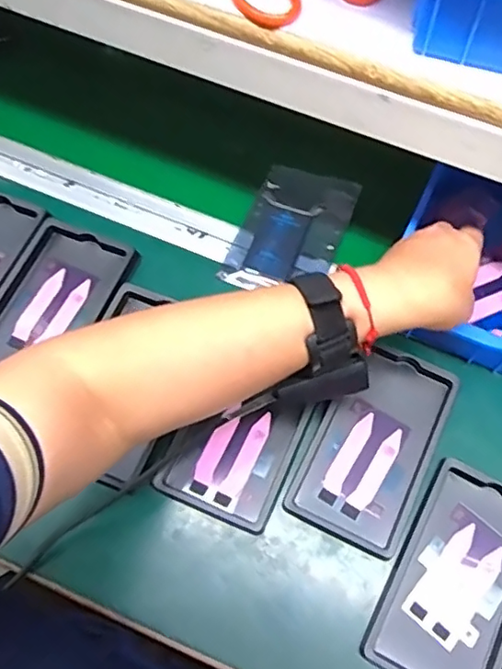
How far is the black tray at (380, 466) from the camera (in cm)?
47.9
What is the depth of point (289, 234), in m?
0.550
